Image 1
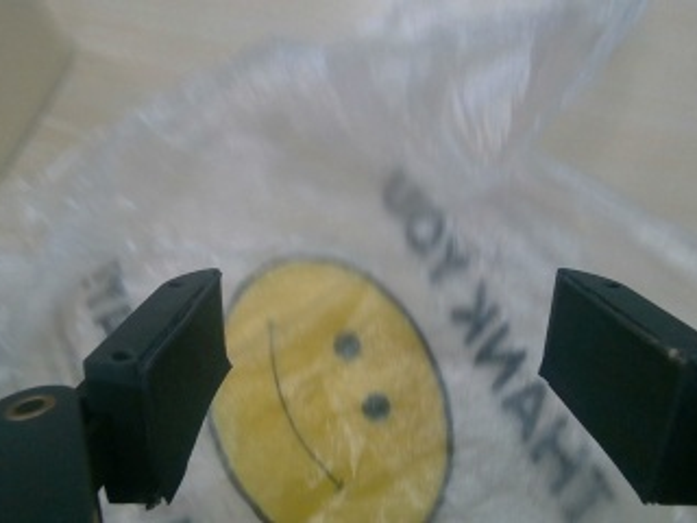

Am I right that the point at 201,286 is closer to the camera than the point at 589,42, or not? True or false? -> true
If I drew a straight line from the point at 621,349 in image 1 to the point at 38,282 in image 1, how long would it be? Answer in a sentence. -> The direct distance between the point at 621,349 in image 1 and the point at 38,282 in image 1 works out to 178 mm.
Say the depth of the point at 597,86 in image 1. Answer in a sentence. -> The distance from the camera to the point at 597,86 in image 1 is 193 mm.
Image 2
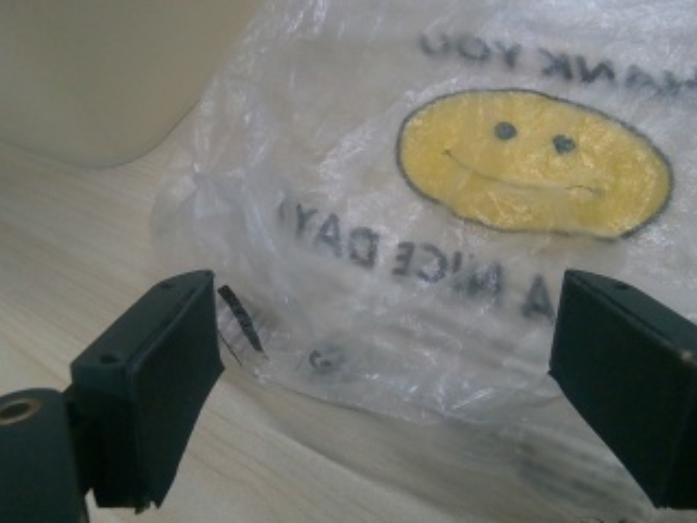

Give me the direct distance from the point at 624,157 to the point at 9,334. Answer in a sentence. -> The actual distance between the point at 624,157 and the point at 9,334 is close to 219 mm.
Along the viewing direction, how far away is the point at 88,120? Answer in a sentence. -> The depth of the point at 88,120 is 174 mm.
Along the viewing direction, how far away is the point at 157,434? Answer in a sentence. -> From the viewpoint of this photo, the point at 157,434 is 69 mm away.
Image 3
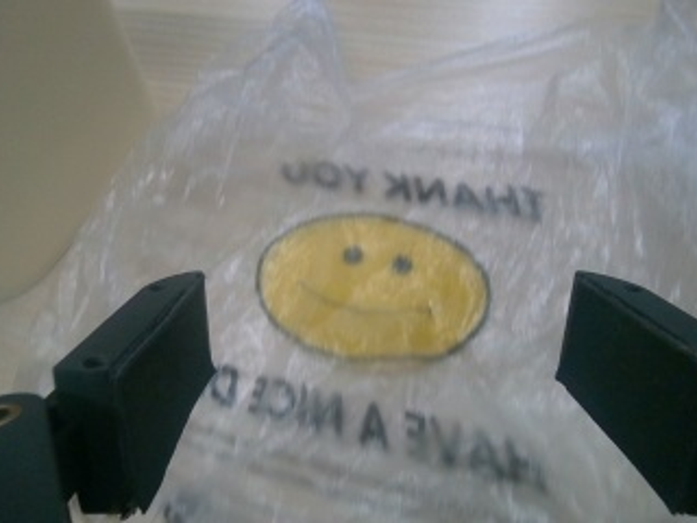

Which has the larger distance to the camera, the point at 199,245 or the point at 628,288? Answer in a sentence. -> In terms of distance to the camera, between the point at 199,245 and the point at 628,288 the larger belongs to the point at 199,245.
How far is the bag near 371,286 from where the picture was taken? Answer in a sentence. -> The image puts the bag near 371,286 at a depth of 187 mm.
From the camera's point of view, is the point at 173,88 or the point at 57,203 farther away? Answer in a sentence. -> Of the point at 57,203 and the point at 173,88, the one farther from the camera is the point at 173,88.
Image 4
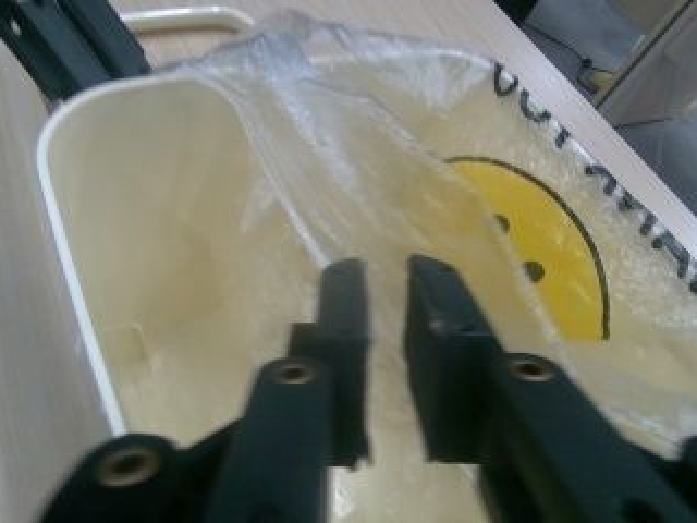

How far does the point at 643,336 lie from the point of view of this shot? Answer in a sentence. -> In camera coordinates, the point at 643,336 has a depth of 148 mm.
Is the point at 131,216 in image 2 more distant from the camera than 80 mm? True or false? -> true
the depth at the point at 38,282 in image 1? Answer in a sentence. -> Looking through the camera, the point at 38,282 in image 1 is about 165 mm away.
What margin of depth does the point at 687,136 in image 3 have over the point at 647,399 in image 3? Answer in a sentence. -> Depth-wise, the point at 687,136 in image 3 exceeds the point at 647,399 in image 3 by 145 mm.
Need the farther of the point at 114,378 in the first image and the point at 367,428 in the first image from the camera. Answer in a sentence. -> Between the point at 114,378 in the first image and the point at 367,428 in the first image, the one lying at greater depth is the point at 367,428 in the first image.
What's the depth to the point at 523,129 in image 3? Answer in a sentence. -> The point at 523,129 in image 3 is at a depth of 232 mm.
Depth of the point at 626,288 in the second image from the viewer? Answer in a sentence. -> The point at 626,288 in the second image appears at a camera distance of 85 mm.
